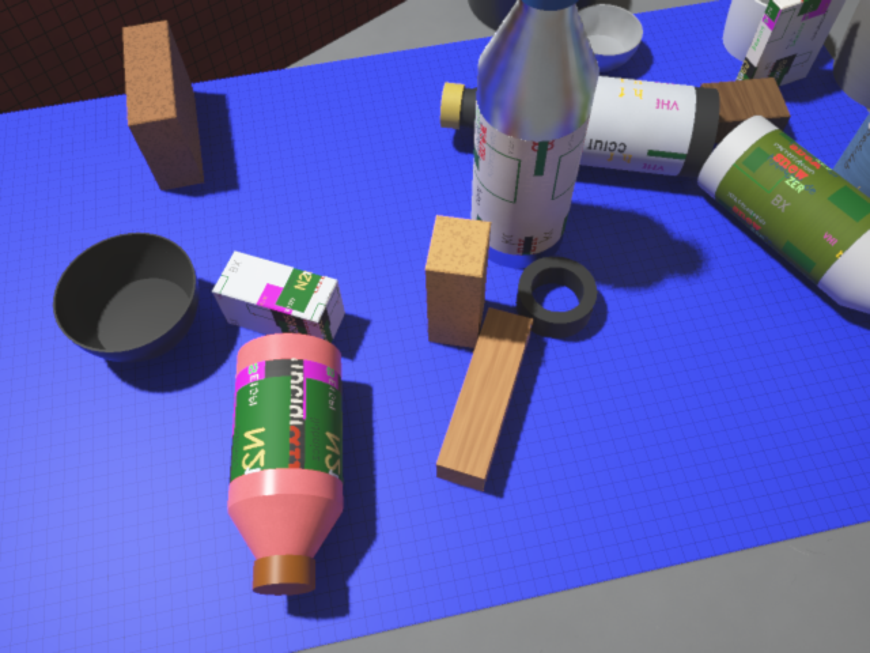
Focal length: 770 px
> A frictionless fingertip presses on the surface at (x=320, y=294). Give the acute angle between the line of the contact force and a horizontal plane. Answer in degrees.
89°.
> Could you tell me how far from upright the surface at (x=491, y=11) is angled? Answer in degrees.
4°.
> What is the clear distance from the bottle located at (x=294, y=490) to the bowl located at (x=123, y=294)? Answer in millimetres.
40 mm.
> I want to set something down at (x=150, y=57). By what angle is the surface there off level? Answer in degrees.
0°.
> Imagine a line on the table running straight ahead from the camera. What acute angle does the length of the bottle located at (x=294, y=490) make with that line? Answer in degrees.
2°.
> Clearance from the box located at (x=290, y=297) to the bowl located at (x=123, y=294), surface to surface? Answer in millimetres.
9 mm.
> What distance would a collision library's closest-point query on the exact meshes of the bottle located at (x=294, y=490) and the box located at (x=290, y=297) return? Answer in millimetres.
17 mm.
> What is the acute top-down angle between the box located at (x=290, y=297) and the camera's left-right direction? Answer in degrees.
19°.
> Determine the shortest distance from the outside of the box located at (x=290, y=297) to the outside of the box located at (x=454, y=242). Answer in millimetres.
55 mm.
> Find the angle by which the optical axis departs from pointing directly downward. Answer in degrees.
29°.
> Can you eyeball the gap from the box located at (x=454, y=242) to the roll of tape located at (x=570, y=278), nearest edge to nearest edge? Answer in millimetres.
19 mm.
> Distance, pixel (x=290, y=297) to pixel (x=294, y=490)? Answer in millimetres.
121 mm.
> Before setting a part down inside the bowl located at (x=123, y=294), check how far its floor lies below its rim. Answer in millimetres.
33 mm.
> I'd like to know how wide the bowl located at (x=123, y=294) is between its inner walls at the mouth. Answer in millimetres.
79 mm.
